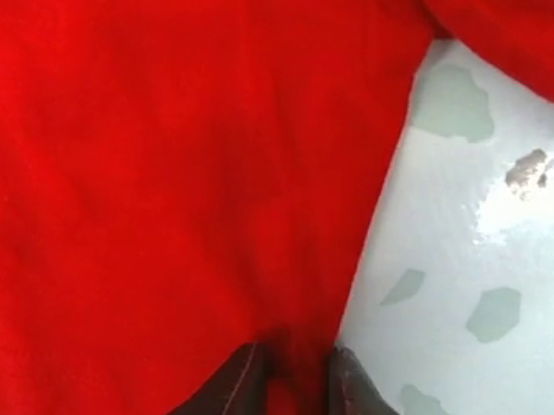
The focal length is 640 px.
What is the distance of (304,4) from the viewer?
13.2 centimetres

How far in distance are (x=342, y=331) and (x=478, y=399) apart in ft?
0.119

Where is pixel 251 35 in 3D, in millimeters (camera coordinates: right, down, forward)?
(-5, -35, 136)

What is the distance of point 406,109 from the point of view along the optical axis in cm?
13.2

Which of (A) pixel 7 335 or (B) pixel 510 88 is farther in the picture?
(A) pixel 7 335

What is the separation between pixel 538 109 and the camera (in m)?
0.128

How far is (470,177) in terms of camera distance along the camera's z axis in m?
0.134

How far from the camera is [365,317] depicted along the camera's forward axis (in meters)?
0.146

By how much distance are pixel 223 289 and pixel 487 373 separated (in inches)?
2.52

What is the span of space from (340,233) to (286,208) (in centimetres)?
1.3

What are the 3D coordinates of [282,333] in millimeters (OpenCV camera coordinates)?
(1, 29, 148)

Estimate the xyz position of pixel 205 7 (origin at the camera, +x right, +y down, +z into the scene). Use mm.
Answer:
(-14, -41, 137)

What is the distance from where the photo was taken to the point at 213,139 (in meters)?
0.142

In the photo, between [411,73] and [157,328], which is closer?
[411,73]

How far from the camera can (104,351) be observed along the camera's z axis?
0.158 meters

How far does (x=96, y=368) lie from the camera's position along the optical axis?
0.159m

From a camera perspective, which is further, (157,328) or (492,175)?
(157,328)

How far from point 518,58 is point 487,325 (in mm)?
58

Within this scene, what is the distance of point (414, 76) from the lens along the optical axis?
13.1 cm

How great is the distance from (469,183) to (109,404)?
4.01 inches
